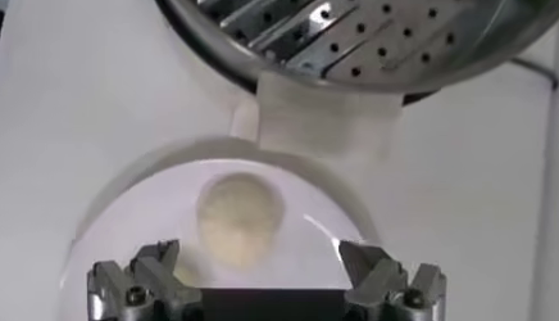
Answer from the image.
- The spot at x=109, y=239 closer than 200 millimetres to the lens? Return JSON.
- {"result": false}
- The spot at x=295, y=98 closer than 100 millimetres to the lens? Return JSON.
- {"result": false}
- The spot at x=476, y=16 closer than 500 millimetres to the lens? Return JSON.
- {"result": true}
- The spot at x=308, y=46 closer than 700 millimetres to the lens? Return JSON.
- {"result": true}
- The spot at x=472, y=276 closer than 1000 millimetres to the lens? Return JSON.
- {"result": true}
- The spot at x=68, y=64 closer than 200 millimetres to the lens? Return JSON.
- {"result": false}
